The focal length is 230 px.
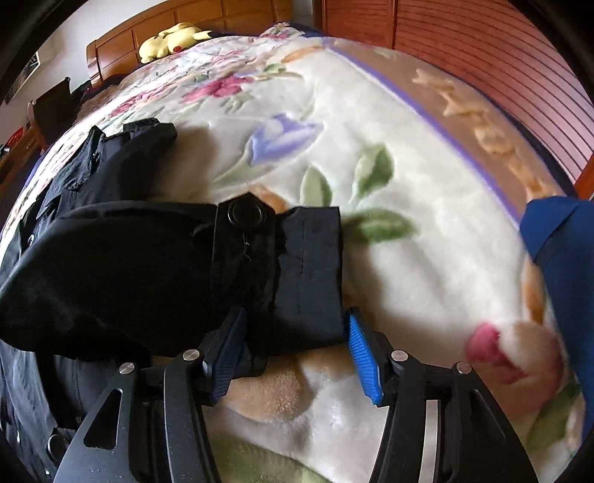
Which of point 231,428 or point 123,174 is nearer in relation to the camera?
point 231,428

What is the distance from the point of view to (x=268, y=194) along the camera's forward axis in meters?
0.16

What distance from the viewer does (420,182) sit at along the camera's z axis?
150mm

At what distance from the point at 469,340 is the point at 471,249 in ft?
0.20

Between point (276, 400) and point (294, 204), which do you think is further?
point (294, 204)

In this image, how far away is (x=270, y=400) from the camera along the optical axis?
94mm

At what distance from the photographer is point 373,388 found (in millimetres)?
63

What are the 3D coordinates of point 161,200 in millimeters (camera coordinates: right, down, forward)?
(-119, -40, 174)

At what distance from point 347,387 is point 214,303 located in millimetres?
80

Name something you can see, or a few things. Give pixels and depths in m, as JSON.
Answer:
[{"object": "buttoned cuff", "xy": [274, 268], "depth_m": 0.123}]

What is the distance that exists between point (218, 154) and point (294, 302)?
0.16 meters

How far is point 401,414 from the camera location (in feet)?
0.15

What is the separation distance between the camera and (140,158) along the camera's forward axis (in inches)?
6.69

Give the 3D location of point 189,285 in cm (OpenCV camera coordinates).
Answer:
(-5.9, 2.1, 11.6)

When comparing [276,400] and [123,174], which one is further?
[123,174]

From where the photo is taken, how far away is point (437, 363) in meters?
0.09

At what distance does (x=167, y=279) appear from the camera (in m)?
0.11

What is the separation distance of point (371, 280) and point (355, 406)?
0.07 m
